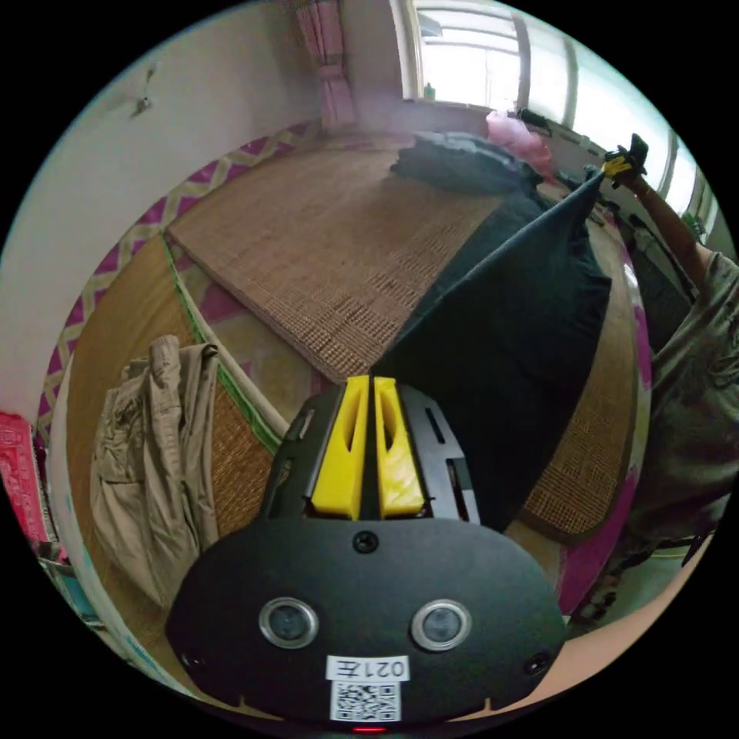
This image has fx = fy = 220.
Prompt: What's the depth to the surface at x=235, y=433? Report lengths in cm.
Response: About 24.9 cm

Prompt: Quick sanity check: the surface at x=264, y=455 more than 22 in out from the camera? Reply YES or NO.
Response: NO

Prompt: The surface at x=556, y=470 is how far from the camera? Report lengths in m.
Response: About 0.213 m

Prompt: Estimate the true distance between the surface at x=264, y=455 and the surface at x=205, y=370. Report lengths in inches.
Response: About 6.4 in

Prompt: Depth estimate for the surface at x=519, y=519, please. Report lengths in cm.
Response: About 20.0 cm

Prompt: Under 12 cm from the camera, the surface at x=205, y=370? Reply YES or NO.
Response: NO

